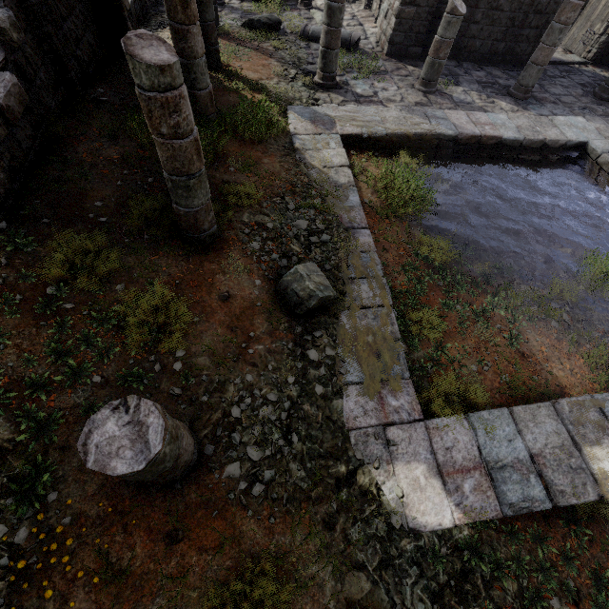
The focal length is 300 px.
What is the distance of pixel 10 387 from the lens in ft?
10.7

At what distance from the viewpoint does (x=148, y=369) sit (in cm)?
383

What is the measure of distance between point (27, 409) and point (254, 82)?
896 centimetres

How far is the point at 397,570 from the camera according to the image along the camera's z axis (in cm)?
345

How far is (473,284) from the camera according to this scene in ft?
20.5

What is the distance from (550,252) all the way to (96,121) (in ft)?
32.9

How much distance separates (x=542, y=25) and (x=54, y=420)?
18.4 m

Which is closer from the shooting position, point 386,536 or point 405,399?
point 386,536

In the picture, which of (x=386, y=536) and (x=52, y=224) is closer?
(x=386, y=536)

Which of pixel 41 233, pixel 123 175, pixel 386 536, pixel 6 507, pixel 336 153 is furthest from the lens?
pixel 336 153

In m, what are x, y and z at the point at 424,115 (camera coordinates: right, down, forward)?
(3.42, -5.36, 8.65)

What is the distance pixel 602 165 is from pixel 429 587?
36.8 feet

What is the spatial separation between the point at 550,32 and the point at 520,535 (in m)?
13.2

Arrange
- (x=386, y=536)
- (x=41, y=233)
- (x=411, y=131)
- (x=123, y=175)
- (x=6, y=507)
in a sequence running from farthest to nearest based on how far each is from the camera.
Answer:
(x=411, y=131) > (x=123, y=175) > (x=41, y=233) > (x=386, y=536) > (x=6, y=507)

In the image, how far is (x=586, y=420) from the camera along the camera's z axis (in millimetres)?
4414

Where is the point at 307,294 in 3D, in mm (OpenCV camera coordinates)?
(51, -152, 4617)

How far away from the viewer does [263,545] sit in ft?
10.7

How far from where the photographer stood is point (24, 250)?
4.00 meters

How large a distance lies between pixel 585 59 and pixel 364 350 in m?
17.3

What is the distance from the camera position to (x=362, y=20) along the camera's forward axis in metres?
13.0

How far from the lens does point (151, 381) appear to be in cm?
378

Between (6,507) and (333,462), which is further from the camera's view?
(333,462)

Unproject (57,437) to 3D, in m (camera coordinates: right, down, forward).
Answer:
(-2.61, 1.40, 3.21)
